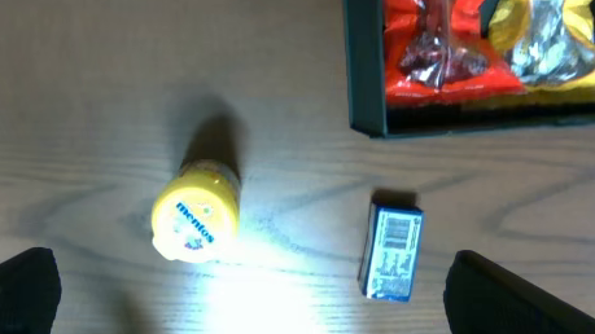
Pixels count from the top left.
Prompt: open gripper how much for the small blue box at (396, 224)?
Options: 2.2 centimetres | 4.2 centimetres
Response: 4.2 centimetres

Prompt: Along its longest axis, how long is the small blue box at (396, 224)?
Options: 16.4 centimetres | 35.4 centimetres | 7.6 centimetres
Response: 7.6 centimetres

